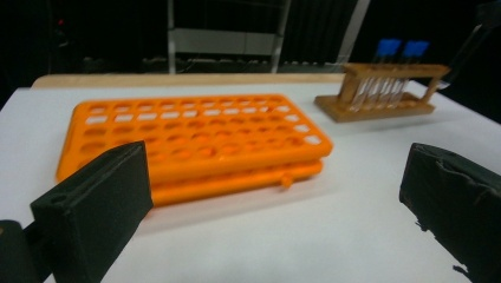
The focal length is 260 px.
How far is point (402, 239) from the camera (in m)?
0.241
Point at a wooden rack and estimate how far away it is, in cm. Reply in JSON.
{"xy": [334, 104], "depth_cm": 43.1}
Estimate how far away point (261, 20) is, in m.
2.093
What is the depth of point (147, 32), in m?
1.950
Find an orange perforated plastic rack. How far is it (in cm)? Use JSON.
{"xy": [232, 144], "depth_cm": 24.2}
